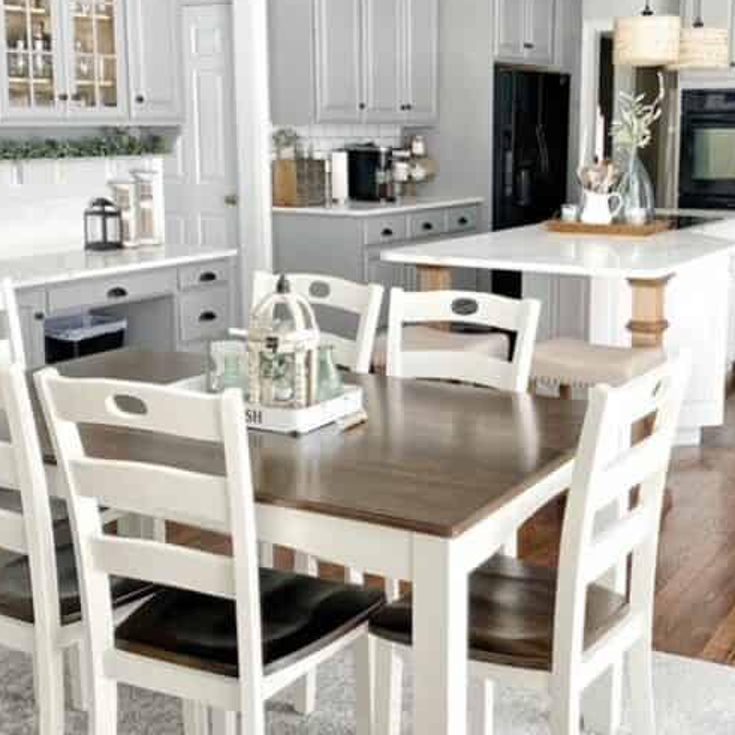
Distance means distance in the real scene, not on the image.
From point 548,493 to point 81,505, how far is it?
82cm

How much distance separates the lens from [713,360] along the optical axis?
4.95m

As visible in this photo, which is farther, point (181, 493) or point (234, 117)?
point (234, 117)

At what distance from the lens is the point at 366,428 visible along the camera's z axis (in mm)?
2412

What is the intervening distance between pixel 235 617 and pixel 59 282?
8.62ft

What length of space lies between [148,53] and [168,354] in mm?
2507

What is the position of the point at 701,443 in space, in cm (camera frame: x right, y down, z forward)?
(140, 32, 497)

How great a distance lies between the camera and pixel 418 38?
6.95 metres

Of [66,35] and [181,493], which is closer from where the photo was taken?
[181,493]

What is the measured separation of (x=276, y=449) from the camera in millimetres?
2296

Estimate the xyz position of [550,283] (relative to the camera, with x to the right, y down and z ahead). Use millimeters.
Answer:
(768, -353, 5009)

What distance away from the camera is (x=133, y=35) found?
5.13 m

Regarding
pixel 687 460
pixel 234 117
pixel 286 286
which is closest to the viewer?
pixel 286 286

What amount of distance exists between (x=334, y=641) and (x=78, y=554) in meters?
0.48

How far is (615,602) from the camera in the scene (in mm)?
2291

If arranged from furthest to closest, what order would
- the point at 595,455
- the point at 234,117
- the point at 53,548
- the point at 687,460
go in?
the point at 234,117
the point at 687,460
the point at 53,548
the point at 595,455

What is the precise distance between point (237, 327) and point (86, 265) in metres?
0.90

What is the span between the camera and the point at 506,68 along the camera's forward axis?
725 cm

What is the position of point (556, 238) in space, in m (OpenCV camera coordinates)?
(0.80, -0.55, 5.07)

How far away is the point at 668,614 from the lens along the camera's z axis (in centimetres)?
333

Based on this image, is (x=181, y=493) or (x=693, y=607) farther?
(x=693, y=607)

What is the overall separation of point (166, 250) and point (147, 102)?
64cm

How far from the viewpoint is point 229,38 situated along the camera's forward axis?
617 centimetres
